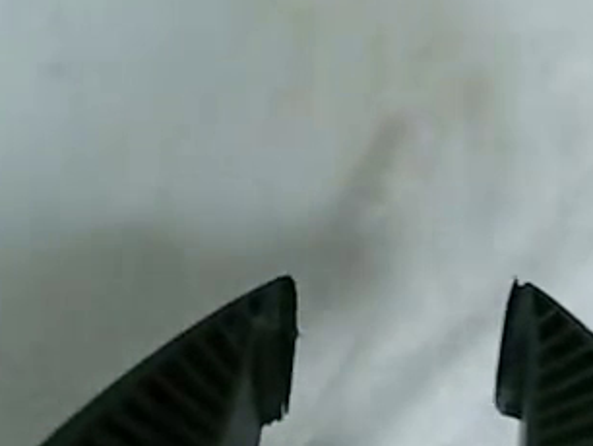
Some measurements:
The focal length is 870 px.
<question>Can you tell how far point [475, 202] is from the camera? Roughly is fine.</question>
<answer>roughly 15 centimetres</answer>
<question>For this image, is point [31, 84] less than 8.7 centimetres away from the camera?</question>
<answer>no</answer>
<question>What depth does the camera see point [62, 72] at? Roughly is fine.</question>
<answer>roughly 15 centimetres</answer>
